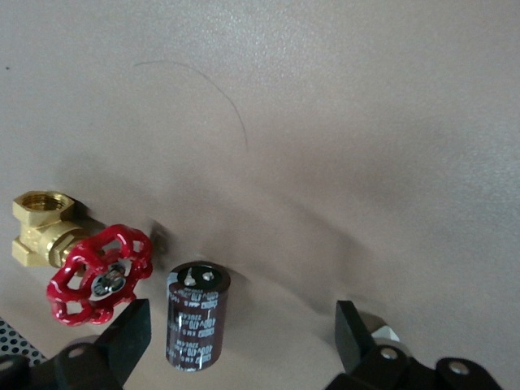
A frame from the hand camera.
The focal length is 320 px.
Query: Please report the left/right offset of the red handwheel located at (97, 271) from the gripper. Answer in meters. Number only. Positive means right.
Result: -0.059
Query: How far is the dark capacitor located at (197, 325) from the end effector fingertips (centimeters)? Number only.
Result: 2.8
